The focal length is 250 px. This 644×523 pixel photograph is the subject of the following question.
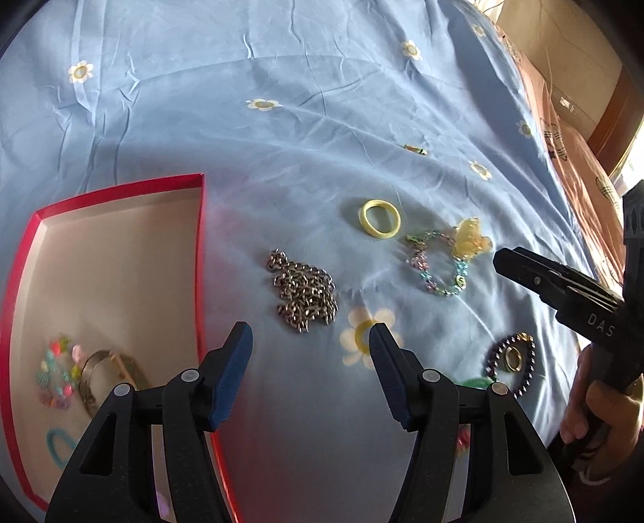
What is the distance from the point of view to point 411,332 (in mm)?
163

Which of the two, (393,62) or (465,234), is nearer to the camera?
(465,234)

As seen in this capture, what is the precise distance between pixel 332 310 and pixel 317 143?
17.7 cm

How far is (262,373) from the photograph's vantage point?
0.448ft

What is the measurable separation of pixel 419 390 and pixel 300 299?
108 mm

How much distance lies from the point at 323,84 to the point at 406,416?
1.336 ft

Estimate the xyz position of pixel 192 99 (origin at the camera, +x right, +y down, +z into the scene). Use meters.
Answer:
(-0.167, -0.233, 0.264)

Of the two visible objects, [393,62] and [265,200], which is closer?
[265,200]

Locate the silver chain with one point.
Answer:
(304,296)

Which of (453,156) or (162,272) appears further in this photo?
(453,156)

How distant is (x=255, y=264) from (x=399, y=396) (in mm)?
133

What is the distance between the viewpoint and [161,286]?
0.508ft

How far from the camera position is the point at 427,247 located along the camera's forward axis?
0.202m

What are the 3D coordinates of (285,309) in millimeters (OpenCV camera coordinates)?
(-17, 30, 161)

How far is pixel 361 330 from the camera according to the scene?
0.160 meters

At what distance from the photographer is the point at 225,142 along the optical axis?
0.733 feet

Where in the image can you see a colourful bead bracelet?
[56, 378]

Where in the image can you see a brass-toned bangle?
(108, 374)

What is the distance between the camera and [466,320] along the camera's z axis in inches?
6.68

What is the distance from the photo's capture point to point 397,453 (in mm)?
112
